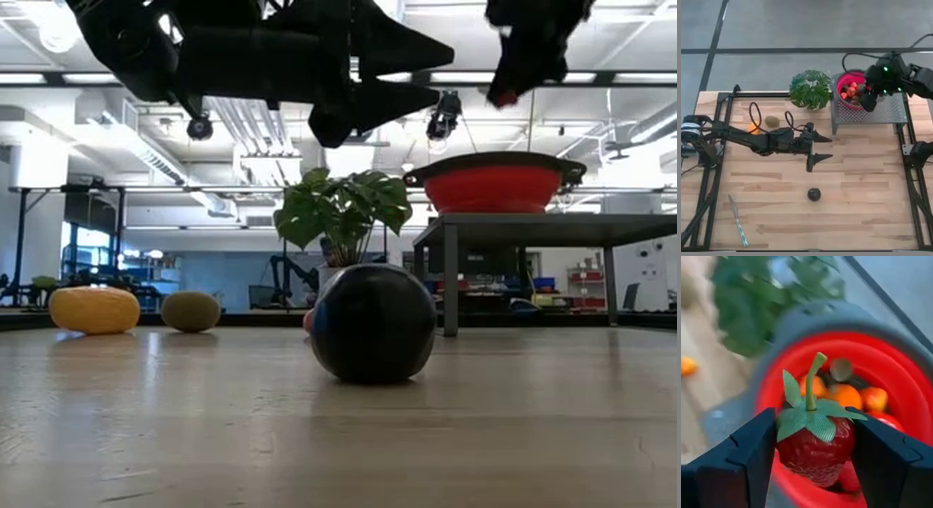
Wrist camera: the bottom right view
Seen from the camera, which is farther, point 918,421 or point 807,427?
point 918,421

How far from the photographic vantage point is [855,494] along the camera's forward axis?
0.220m

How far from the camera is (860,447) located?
0.088 m

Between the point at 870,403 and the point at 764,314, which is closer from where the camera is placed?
the point at 764,314

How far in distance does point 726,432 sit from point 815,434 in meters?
0.192

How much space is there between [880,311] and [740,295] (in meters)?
1.608

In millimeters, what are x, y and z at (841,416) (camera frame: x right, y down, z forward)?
(14, 14, 93)

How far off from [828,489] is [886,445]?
0.179 metres

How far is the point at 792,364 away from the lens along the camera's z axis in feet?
0.788

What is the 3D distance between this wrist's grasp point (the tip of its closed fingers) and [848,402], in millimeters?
143

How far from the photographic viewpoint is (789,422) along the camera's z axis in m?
0.095

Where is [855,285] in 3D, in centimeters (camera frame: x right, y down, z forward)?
(36.0, -73.4, 174.5)

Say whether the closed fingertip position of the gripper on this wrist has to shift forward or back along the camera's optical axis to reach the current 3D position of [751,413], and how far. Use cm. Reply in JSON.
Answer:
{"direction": "forward", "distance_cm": 7.5}

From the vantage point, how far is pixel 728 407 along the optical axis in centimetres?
26.3

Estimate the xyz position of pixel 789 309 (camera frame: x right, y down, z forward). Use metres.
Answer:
(-0.019, -0.081, 0.250)

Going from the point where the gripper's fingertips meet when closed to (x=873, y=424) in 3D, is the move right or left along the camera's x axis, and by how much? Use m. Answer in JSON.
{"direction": "right", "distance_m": 0.021}

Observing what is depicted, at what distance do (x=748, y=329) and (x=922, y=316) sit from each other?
1.786m

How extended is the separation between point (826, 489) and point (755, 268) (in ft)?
0.788

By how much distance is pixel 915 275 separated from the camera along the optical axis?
1.883 meters

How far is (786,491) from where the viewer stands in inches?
6.93

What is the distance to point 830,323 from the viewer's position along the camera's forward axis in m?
0.230

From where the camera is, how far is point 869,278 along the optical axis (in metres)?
1.794

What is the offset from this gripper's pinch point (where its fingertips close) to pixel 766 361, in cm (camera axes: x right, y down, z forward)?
(-4.0, -3.6, 9.2)

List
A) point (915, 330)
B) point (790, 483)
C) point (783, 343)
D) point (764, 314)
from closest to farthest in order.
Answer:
1. point (790, 483)
2. point (783, 343)
3. point (764, 314)
4. point (915, 330)

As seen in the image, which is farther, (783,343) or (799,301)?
(799,301)

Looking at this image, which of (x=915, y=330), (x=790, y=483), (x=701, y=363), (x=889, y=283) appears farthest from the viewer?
(x=889, y=283)

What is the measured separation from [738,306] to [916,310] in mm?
1792
